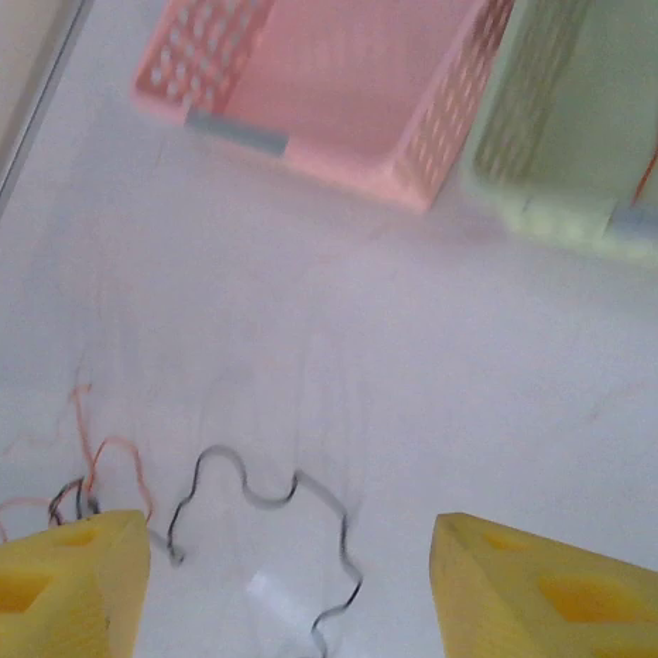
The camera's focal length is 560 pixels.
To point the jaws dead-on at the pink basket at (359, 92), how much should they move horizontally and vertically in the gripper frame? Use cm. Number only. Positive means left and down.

-4.7, -5.3

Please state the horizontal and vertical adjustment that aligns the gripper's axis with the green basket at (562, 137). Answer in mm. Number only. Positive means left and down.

-148, -36

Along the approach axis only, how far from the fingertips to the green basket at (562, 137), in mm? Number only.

249

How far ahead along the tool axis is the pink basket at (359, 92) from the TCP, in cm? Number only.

33.5

